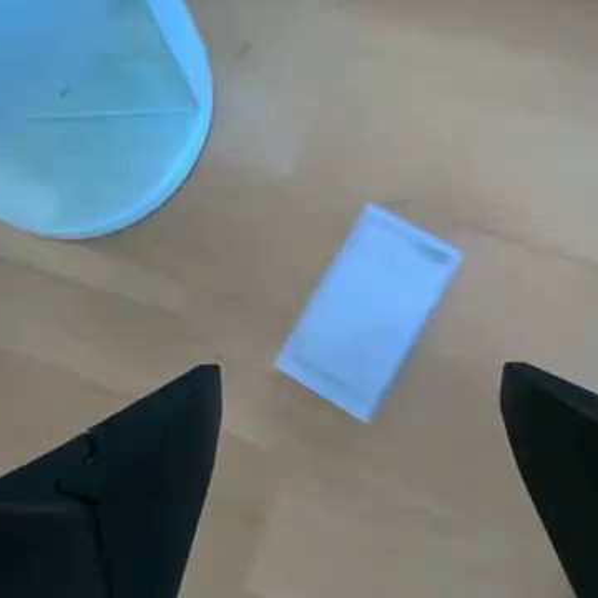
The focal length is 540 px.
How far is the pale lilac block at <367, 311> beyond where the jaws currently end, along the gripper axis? 2.6 in
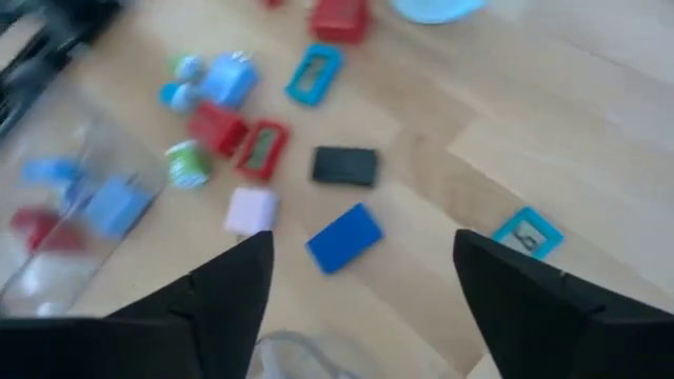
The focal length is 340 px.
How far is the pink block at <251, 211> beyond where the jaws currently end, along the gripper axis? 8.0 in
